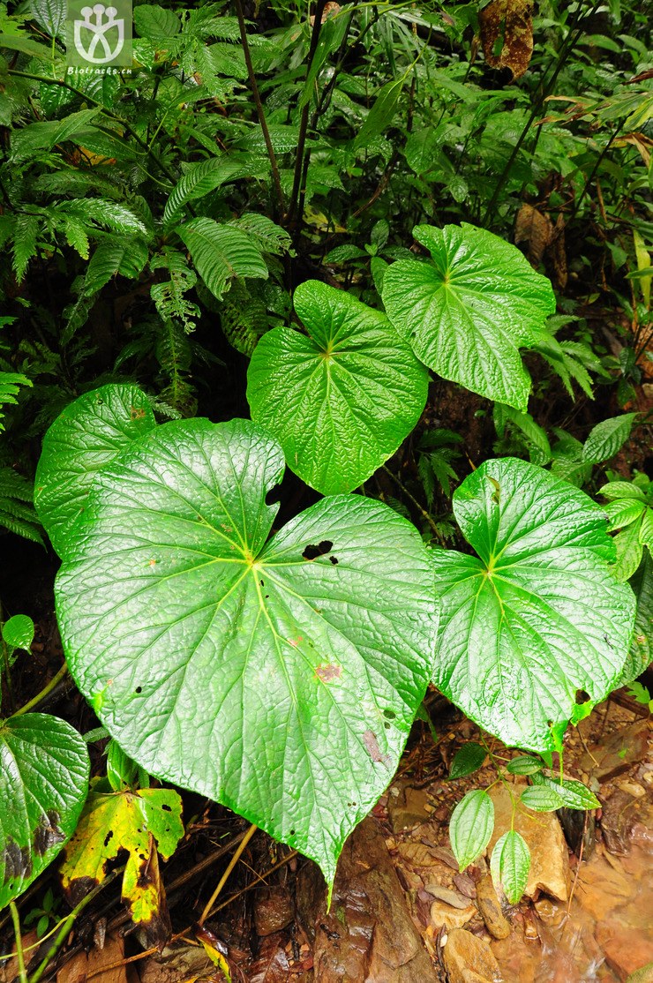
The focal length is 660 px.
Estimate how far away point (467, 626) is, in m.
0.508
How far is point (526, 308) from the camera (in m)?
0.594
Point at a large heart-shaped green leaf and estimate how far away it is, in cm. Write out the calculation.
Position in the image: (249, 632)
Edge pixels: (119, 455), (375, 801)
Apparent size = sqrt((375 - 119)**2 + (801 - 455)**2) = 430 px
Physical size ~ 28.5 cm
Distance from the camera = focal length * physical size / apparent size = 660 * 28.5 / 430 = 43.7 cm
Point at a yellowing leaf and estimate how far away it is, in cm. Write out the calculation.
Position in the image: (139, 844)
Edge pixels: (126, 791), (152, 943)
Apparent size = sqrt((152 - 126)**2 + (943 - 791)**2) = 154 px
Physical size ~ 12.3 cm
Distance from the camera = focal length * physical size / apparent size = 660 * 12.3 / 154 = 52.7 cm
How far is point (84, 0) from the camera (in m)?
0.559
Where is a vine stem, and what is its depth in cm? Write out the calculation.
Position in the image: (227, 873)
Edge pixels: (198, 924), (255, 824)
Apparent size = sqrt((255 - 198)**2 + (924 - 824)**2) = 115 px
Physical size ~ 9.9 cm
Distance from the camera = focal length * physical size / apparent size = 660 * 9.9 / 115 = 56.8 cm
